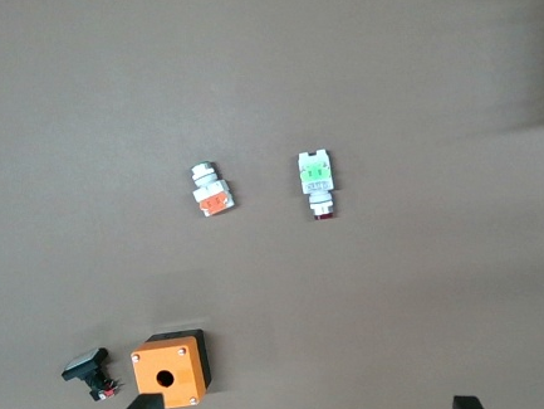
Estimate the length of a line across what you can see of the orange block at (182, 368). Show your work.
Real size ≈ 8.8 cm
Endpoints: (136, 375), (208, 365)
Size in the image = √((208 - 136)² + (375 - 365)²) = 73 px
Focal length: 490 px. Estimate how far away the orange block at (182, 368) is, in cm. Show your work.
Depth = focal length · real size / size in the image = 490 · 8.8 / 73 = 59.1 cm
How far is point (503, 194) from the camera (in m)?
0.622
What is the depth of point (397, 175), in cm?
61.8
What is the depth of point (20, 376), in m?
0.657
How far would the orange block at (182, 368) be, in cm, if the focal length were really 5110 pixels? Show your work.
Depth = focal length · real size / size in the image = 5110 · 8.8 / 73 = 616.0 cm
